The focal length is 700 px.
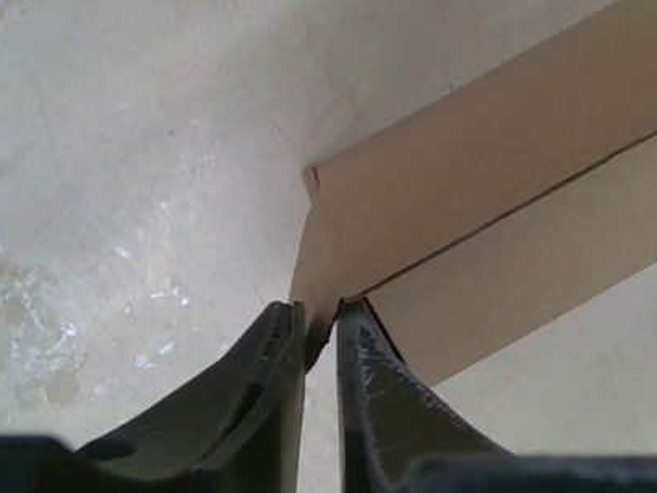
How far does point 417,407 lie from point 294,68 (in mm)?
188

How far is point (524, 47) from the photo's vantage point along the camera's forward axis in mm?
257

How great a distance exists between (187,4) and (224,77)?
2.9cm

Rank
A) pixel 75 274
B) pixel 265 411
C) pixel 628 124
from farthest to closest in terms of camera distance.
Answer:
pixel 75 274 > pixel 628 124 > pixel 265 411

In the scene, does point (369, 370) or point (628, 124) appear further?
point (628, 124)

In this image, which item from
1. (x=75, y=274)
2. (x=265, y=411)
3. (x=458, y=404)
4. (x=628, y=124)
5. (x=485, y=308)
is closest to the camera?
(x=265, y=411)

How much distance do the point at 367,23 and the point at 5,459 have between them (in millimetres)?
239

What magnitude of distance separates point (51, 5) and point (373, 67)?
0.117 m

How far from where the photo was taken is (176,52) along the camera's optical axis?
0.822 feet

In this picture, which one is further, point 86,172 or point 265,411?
point 86,172

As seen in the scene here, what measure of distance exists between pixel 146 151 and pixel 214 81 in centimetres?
3.6

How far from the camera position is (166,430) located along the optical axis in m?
0.080

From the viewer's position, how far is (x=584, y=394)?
0.970ft

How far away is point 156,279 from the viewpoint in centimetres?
27.1

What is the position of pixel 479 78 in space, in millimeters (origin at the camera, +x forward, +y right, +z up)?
(258, 57, 64)

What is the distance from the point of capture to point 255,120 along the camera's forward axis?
258mm

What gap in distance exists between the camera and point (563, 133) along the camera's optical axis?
0.162 metres

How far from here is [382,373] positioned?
0.100 meters

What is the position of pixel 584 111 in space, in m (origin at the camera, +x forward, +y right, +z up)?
(0.165, 0.062, 0.033)

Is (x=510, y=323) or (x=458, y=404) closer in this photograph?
(x=510, y=323)

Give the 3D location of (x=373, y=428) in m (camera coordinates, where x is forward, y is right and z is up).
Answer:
(0.081, 0.005, -0.021)

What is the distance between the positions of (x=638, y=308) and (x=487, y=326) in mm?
131

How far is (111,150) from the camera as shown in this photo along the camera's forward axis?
0.846 feet
